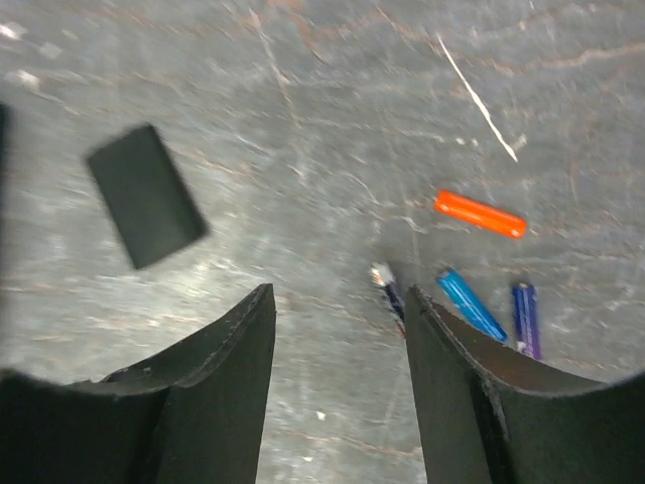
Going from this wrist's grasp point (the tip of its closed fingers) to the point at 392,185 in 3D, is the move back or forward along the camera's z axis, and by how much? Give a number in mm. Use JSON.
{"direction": "forward", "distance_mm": 59}

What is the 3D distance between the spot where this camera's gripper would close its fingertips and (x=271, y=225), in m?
0.076

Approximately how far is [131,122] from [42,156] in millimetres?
49

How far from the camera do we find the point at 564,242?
202 mm

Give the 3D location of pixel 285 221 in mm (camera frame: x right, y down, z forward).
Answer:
(-18, -10, 214)

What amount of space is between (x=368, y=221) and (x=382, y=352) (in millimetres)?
65

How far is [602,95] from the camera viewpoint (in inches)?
7.72

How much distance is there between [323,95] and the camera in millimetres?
208

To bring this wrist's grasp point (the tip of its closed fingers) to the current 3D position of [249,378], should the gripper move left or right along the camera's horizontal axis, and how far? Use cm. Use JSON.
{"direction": "left", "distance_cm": 2.3}

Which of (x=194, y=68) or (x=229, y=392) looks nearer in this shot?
(x=229, y=392)

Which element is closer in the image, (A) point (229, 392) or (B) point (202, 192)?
(A) point (229, 392)

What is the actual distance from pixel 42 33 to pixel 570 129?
0.259 metres

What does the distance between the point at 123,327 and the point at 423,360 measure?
172 mm

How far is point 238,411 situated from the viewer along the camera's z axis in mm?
94

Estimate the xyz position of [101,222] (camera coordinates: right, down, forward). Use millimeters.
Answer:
(-110, -10, 223)

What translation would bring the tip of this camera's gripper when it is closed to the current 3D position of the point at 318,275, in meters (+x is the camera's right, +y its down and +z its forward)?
(-0.008, -0.001, 0.065)

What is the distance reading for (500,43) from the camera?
199mm

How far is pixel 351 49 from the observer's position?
20.6 cm

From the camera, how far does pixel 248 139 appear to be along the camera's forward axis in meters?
0.213

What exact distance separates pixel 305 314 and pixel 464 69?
0.457ft

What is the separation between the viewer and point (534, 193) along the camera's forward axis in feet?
0.662

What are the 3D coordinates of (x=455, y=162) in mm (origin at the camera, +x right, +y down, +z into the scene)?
(63, -38, 204)

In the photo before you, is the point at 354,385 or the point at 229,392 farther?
the point at 354,385

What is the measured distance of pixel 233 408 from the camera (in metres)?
0.090

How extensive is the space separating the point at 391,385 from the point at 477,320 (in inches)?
2.10
